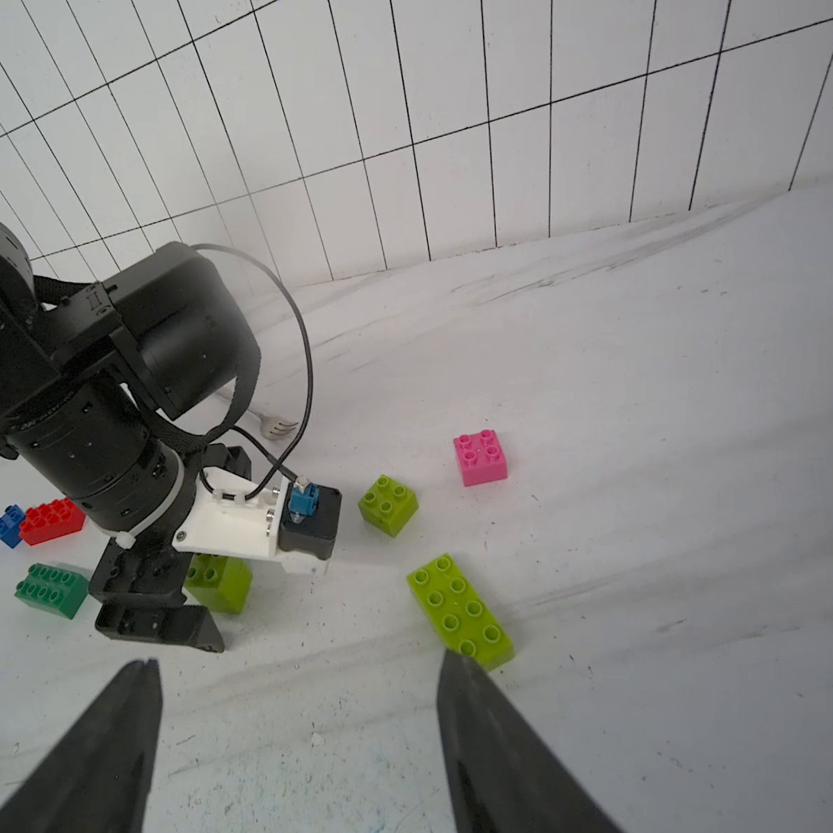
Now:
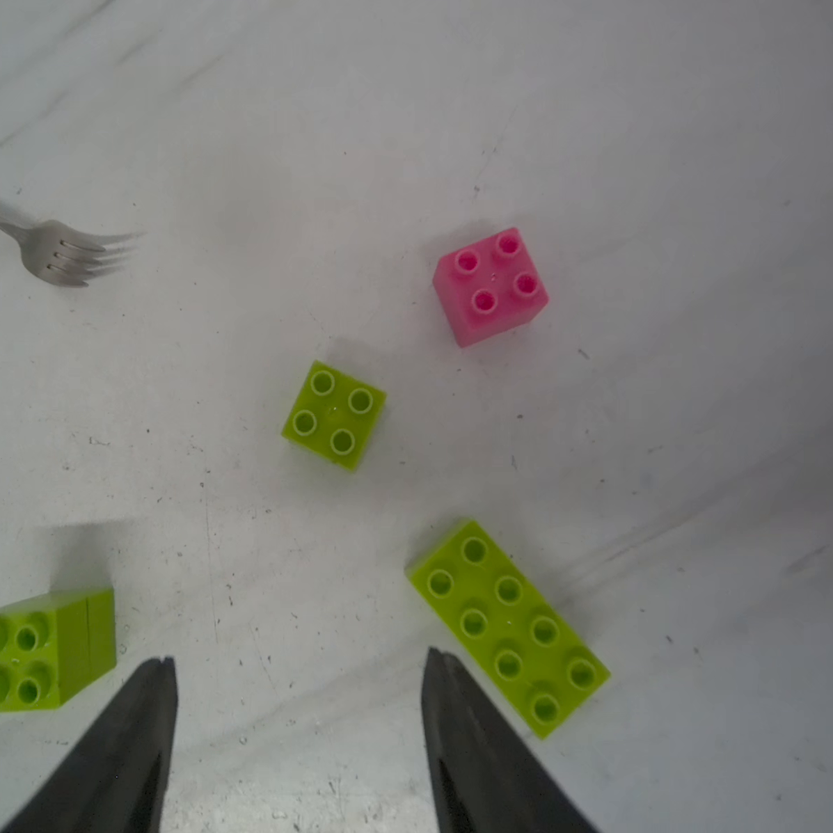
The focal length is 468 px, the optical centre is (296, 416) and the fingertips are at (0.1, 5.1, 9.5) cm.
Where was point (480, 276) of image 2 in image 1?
[470, 447]
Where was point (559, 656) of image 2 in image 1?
[480, 622]
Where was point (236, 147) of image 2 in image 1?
[370, 394]
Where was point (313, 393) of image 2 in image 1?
[376, 485]
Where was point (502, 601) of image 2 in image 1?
[452, 590]
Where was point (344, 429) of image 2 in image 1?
[388, 501]
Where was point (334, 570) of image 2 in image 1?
[372, 584]
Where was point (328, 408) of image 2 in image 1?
[382, 492]
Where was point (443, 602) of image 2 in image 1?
[421, 589]
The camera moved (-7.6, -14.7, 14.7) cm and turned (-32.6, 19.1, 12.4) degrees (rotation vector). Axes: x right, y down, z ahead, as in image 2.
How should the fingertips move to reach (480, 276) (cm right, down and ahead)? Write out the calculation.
Match in image 1: (470, 447)
Lens distortion: small
With the camera's turn undone = (470, 447) rotated by (32.6, -19.1, -12.4) degrees = (288, 140)
Parallax in x = 288 - 480 = -192 px
Pixels from centre = 288 - 296 = -8 px
Depth = (focal length * move right - pixels from centre * move ahead) / parallax = (468 * (-7.6) - (-8) * 14.7) / (-192) = (-3556.8 - (-117.6)) / (-192) = -3439.2 / (-192) = 17.9 cm
Right of the camera: about 7.1 cm
Down from the camera: about -5.0 cm
From the fingertips = (right, down, depth) - fingertips = (7.1, -5.0, 17.9) - (0.1, 5.1, 9.5) = (7.0, -10.1, 8.4) cm
Between the fingers? no
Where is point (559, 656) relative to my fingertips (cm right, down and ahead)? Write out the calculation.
Match in image 1: (480, 622)
Lens distortion: small
With the camera's turn undone = (480, 622) rotated by (32.6, -19.1, -12.4) degrees = (314, 316)
Parallax in y = 316 - 656 = -340 px
Pixels from centre = 316 - 416 = -100 px
Depth = (focal length * move down - pixels from centre * move ahead) / parallax = (468 * (-14.7) - (-100) * 14.7) / (-340) = (-6879.6 - (-1470)) / (-340) = -5409.6 / (-340) = 15.9 cm
Right of the camera: about 9.0 cm
Down from the camera: about 7.6 cm
From the fingertips = (right, down, depth) - fingertips = (9.0, 7.6, 15.9) - (0.1, 5.1, 9.5) = (8.9, 2.5, 6.4) cm
Between the fingers? no
